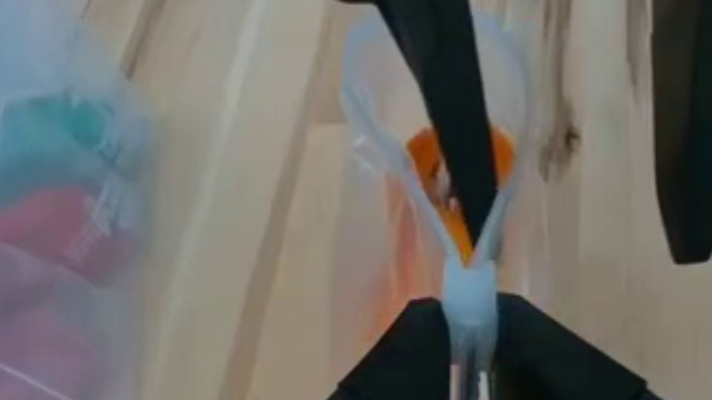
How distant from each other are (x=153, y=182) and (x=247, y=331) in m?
0.105

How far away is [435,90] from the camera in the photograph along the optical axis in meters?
0.134

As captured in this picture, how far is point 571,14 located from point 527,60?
34 mm

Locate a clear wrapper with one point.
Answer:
(446, 232)

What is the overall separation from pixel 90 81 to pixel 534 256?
0.230m

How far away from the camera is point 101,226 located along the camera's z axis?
33.7cm

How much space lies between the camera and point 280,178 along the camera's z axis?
1.156 feet

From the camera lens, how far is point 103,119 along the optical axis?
1.180 feet

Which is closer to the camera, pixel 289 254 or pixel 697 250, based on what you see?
pixel 697 250

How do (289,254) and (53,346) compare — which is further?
(289,254)

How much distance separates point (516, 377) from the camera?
0.264 feet

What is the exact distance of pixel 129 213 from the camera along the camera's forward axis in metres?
0.356

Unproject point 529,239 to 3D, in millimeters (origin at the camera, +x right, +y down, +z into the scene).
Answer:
(74, 17, 299)

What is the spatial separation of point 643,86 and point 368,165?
132 mm

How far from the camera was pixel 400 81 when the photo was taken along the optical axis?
14.04 inches

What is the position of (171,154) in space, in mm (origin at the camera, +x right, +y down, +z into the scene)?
(-98, -24, 380)

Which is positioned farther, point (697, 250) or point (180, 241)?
point (180, 241)

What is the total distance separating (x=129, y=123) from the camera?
37.6cm
